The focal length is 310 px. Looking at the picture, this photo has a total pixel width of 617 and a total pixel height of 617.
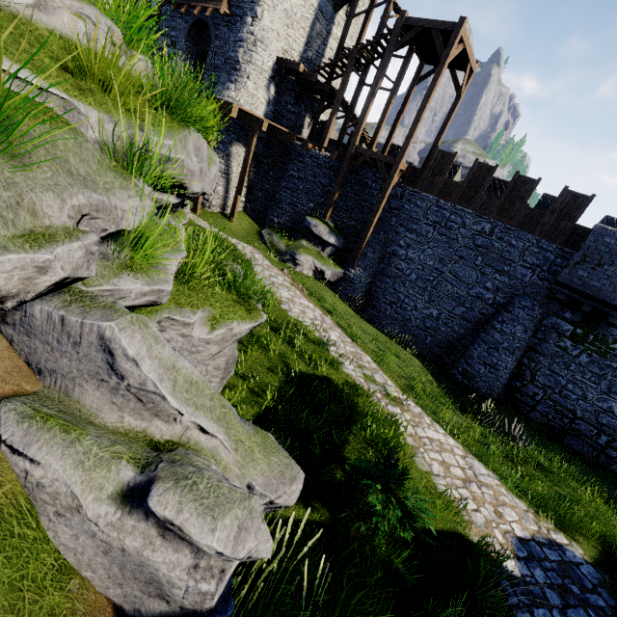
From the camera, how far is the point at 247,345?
7918 mm

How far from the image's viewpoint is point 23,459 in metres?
2.02

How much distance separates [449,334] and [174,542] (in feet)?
56.4

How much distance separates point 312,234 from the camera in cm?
1858

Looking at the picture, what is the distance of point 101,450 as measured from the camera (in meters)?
2.10

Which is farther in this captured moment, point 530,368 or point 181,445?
point 530,368

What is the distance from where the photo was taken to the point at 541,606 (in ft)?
15.7

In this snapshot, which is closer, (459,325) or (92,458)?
(92,458)

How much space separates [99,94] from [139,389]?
136 inches

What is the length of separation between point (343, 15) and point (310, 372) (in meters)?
25.0

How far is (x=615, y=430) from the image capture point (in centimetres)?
1350

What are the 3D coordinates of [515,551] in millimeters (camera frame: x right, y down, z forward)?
(3668, 4318, 5473)

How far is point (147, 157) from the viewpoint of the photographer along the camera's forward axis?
3492 mm

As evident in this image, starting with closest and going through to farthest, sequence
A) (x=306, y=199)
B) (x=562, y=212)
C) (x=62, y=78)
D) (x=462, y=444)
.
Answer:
(x=62, y=78) → (x=462, y=444) → (x=562, y=212) → (x=306, y=199)

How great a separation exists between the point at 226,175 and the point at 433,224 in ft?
40.8

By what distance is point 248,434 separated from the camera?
307 cm

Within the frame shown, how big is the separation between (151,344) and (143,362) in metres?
0.15

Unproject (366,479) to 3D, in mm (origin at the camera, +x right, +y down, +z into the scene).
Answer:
(852, 2500, 4508)

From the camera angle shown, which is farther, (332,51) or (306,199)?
(332,51)

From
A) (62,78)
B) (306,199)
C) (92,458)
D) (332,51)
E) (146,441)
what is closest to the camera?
(92,458)

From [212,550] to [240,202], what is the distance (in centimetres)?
2110

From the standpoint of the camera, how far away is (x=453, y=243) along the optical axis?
1611 cm

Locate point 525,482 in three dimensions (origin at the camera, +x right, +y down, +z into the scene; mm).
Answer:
(5106, 4087, 7246)
